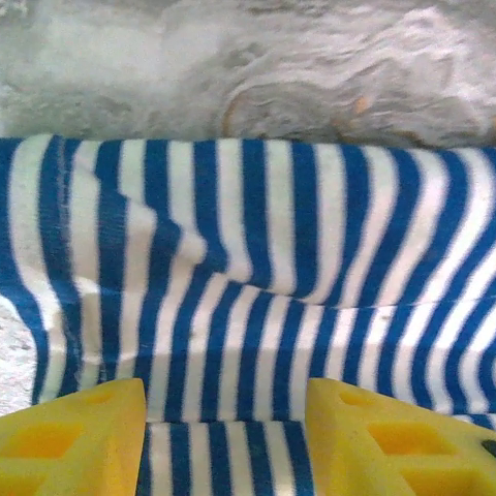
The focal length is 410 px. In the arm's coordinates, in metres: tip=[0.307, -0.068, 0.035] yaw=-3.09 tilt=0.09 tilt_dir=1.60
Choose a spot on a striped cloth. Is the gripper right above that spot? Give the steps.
Striped cloth: pixel (224, 273)
Spot straight below the gripper: (224, 359)
Error right in the picture ≈ 0.000 m
Error up in the picture ≈ 0.027 m
Picture right, in the arm's axes = (cos(yaw), sin(yaw)) = (cos(-3.09), sin(-3.09)) = (-0.999, -0.052)
Picture up, in the arm's axes = (-sin(yaw), cos(yaw)) = (0.052, -0.999)
Move = error right * picture right + error up * picture up = 0.000 * (-0.999, -0.052) + 0.027 * (0.052, -0.999) = (0.001, -0.027) m
Target = tip + move = (0.307, -0.068) + (0.001, -0.027) = (0.308, -0.095) m
Length of the move = sqrt(0.001^2 + (-0.027)^2) = 0.027 m
Lined up (within 0.02 m)? 0.027 >= 0.02, so no
